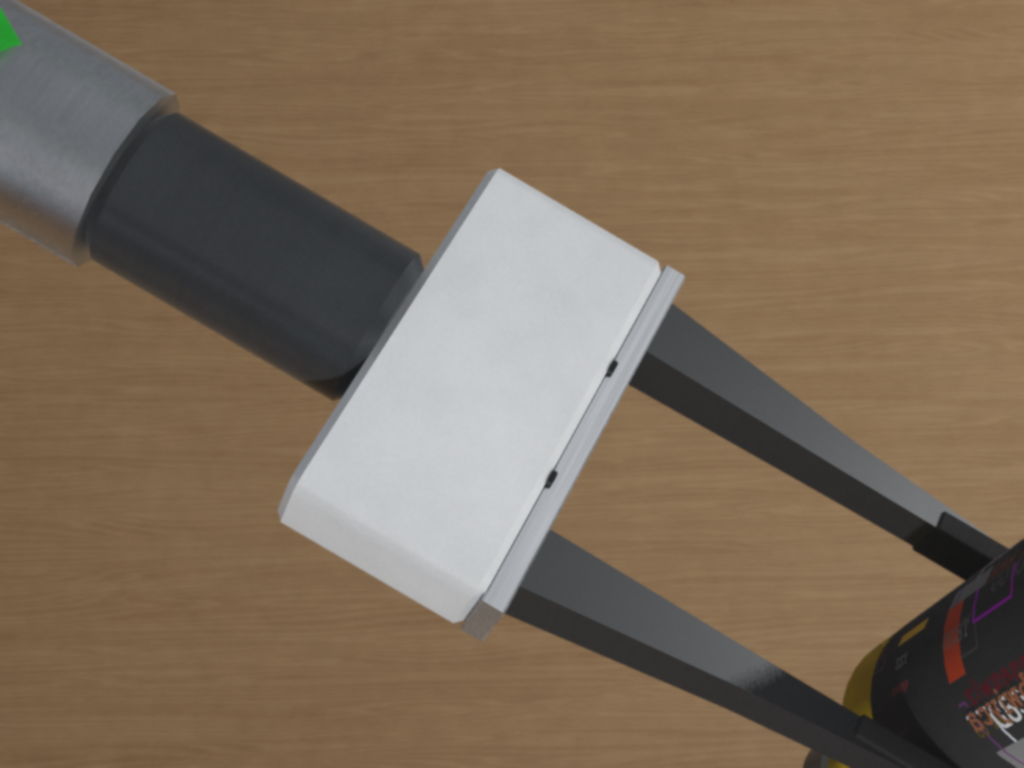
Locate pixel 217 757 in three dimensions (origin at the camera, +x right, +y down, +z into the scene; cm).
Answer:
(-25.1, 31.8, 155.8)

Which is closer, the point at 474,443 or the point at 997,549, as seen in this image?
the point at 474,443

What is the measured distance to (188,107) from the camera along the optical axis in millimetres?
1840

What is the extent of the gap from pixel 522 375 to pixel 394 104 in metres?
1.454

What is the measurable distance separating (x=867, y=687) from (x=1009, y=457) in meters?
1.294

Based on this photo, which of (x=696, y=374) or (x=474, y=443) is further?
(x=696, y=374)

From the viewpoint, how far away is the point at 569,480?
0.416 meters

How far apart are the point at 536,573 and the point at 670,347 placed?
0.231 feet

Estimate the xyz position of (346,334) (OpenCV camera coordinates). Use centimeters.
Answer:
(-3.7, -1.1, 41.2)

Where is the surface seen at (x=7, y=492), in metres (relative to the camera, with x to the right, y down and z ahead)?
(-0.457, 0.098, 1.660)

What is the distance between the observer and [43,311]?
1.740 meters

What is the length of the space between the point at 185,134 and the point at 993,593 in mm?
207

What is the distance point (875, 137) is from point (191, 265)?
150.1 cm

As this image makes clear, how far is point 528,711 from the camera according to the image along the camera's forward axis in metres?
1.578

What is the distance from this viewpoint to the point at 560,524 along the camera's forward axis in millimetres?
1652

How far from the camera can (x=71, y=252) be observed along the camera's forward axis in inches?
16.56

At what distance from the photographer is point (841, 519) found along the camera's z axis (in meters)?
1.657

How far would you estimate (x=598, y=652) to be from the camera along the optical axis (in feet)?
1.369

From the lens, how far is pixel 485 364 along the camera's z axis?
421 mm

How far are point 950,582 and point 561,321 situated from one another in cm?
127.3
